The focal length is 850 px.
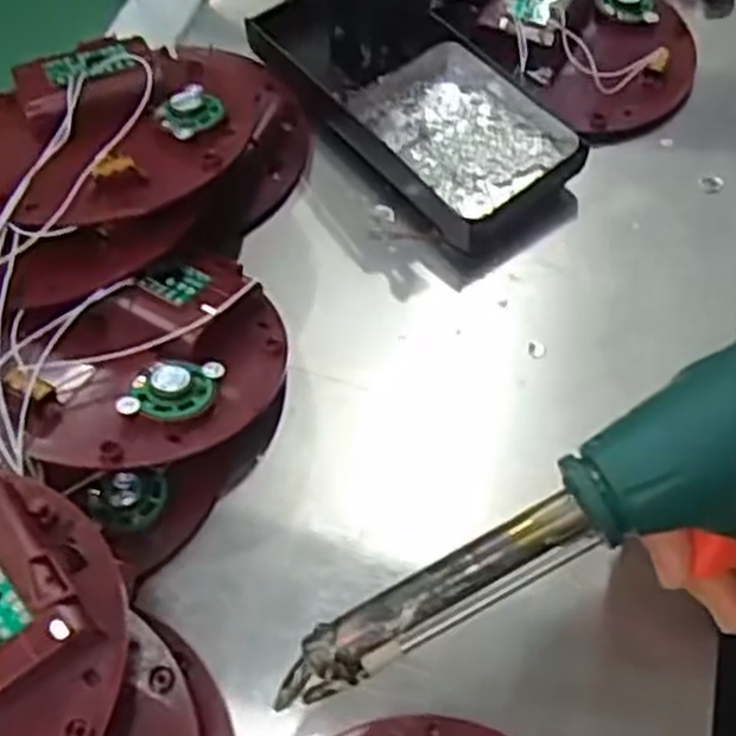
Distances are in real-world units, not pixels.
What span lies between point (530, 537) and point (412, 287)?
0.951 ft

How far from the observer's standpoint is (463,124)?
0.401m

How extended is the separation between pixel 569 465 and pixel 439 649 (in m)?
0.383

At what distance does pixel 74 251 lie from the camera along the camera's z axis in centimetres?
33.0

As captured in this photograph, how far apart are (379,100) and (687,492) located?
0.857 feet

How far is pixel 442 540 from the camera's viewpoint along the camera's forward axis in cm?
57.5

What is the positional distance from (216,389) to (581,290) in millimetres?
164

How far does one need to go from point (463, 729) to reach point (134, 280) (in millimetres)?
202

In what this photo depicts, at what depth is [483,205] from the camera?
1.251 ft

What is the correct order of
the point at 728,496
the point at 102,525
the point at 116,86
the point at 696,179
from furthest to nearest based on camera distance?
the point at 696,179, the point at 116,86, the point at 102,525, the point at 728,496

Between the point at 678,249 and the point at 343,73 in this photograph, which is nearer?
the point at 678,249

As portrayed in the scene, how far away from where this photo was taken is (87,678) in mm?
249

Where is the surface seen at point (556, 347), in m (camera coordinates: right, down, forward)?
(0.080, -0.009, 0.356)

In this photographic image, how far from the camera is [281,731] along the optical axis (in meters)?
0.567

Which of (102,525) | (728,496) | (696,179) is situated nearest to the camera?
(728,496)

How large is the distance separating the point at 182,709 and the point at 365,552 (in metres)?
0.314

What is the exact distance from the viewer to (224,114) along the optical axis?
14.02 inches

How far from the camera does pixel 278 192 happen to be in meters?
0.399

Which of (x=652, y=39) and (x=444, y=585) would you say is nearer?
(x=444, y=585)

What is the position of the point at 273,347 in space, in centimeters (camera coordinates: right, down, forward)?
(-3.7, -0.8, 33.8)

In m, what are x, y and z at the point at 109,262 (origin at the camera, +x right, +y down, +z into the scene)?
(-0.100, -0.041, 0.334)

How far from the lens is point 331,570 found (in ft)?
1.906

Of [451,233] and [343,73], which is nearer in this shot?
[451,233]
